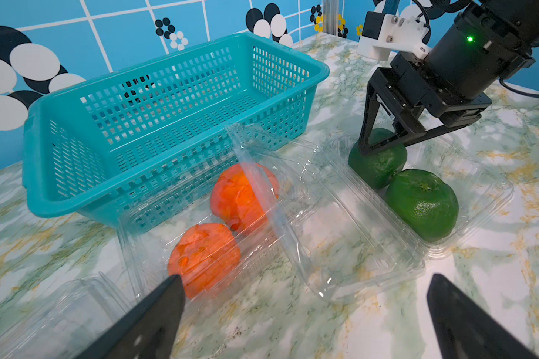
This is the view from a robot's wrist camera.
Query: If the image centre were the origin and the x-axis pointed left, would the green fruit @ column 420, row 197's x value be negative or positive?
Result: negative
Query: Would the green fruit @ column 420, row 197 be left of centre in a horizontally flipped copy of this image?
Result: yes
